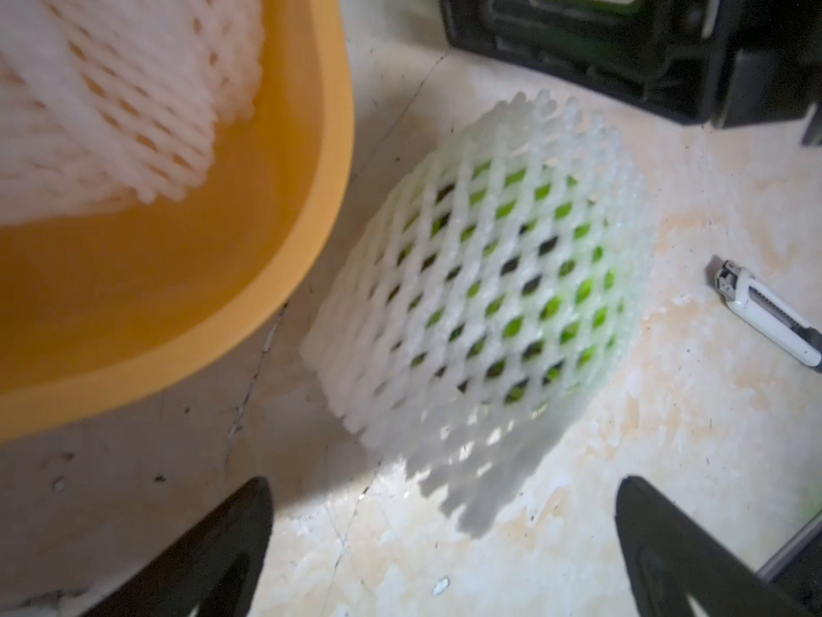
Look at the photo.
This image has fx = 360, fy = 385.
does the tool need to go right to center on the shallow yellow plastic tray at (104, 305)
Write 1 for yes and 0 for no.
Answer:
0
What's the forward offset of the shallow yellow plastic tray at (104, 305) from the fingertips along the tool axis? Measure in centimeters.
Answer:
That'd be 2.5 centimeters.
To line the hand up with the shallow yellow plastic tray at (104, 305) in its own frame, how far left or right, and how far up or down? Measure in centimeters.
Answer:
Shift 9.4 centimeters to the left and 4.1 centimeters up.
